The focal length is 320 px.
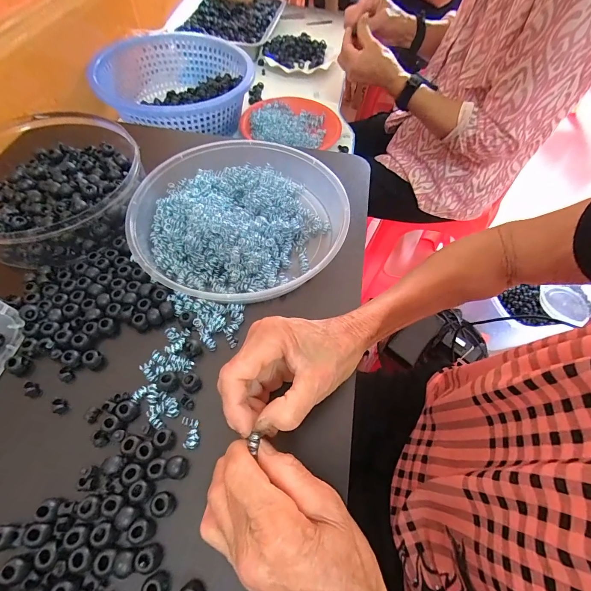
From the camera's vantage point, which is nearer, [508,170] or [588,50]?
[588,50]

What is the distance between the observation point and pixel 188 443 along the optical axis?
0.249m

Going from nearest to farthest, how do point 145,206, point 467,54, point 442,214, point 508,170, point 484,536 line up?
point 484,536 → point 145,206 → point 467,54 → point 508,170 → point 442,214

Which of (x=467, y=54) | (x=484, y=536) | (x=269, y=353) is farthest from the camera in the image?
(x=467, y=54)

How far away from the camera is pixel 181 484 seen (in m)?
0.251

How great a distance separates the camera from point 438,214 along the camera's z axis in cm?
74.2

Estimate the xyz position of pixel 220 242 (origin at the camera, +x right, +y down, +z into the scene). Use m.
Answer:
(-0.077, -0.054, 0.329)

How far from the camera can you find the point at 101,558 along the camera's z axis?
0.208 meters

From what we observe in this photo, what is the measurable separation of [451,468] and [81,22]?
1.064m

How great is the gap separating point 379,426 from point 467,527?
0.240 m

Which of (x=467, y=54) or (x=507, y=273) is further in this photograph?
(x=467, y=54)

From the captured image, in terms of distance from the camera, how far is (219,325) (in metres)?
0.304

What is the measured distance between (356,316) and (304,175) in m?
0.229

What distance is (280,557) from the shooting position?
16.2 cm

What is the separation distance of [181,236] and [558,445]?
1.197 ft

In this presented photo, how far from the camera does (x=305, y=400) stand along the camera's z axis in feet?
0.709

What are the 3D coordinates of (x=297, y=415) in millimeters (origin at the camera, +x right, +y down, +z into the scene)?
(2, 80, 213)

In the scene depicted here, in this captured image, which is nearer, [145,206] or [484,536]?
[484,536]

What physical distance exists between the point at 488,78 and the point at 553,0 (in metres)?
0.140

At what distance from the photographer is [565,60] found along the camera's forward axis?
0.449m

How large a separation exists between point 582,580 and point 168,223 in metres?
0.419

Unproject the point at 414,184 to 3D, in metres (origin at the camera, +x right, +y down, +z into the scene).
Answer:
(0.260, -0.244, 0.704)

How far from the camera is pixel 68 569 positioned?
0.671 ft
